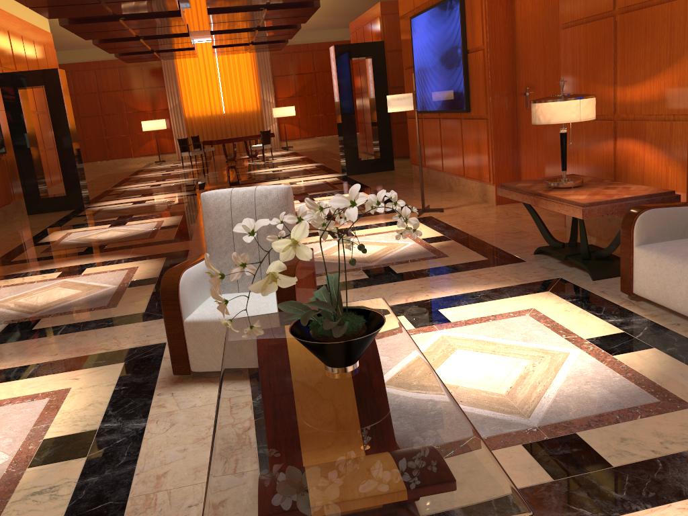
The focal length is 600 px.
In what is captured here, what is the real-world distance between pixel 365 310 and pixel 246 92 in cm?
2105

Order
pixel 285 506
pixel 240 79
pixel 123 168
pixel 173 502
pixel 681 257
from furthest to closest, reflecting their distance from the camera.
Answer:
pixel 240 79 → pixel 123 168 → pixel 681 257 → pixel 173 502 → pixel 285 506

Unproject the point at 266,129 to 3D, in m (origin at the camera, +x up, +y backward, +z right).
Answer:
(3.96, -22.50, -2.93)

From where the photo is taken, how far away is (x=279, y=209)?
3.43m

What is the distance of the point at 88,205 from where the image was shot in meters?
11.2

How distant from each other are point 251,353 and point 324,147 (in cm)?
1873

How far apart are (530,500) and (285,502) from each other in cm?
105

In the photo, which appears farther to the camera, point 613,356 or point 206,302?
point 206,302

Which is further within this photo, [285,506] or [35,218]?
[35,218]

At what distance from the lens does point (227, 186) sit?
39.6 ft

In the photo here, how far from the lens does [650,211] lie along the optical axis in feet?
11.8

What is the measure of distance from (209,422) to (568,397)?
165 centimetres

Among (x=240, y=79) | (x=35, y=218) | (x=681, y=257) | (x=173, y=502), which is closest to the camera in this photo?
(x=173, y=502)

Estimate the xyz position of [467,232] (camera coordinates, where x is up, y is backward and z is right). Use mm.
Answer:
(14, -6012, 1252)

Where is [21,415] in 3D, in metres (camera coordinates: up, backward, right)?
(-0.93, -3.04, -1.65)

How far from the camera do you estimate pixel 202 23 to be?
700 inches

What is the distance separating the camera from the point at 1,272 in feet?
20.9

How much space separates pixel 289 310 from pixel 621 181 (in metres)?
3.71

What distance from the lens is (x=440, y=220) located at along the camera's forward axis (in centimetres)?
672

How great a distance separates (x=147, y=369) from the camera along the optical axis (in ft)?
11.4

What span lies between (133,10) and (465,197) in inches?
255

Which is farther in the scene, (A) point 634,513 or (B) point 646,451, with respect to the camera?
(B) point 646,451

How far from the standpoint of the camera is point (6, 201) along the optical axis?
10.3 metres
